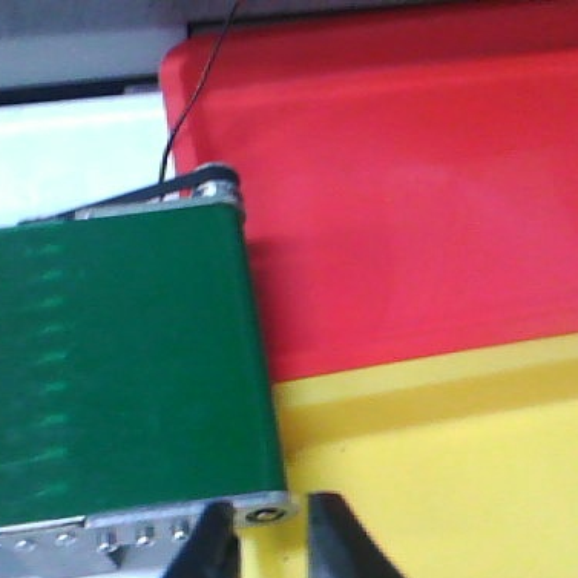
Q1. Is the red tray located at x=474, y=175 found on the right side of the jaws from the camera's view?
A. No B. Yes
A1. B.

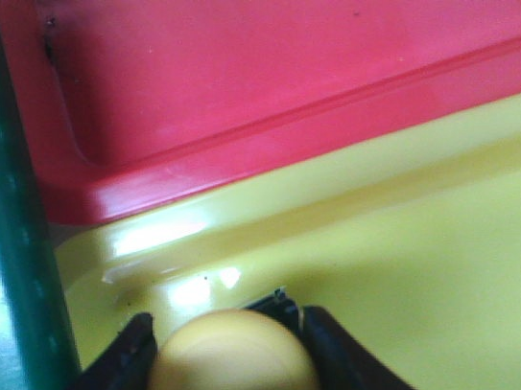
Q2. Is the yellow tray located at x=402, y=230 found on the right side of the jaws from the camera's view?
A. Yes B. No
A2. A.

